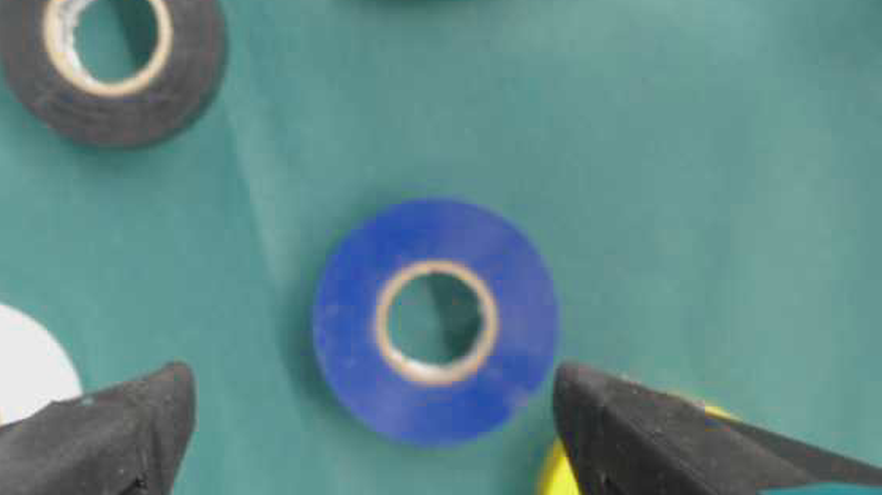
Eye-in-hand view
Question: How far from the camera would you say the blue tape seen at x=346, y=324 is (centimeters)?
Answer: 30.8 cm from the camera.

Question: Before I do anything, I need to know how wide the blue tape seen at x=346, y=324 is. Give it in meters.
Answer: 0.075 m, roughly.

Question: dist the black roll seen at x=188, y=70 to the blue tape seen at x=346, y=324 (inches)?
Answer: Roughly 3.5 in.

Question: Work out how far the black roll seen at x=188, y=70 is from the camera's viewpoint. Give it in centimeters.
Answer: That's 29.9 cm.

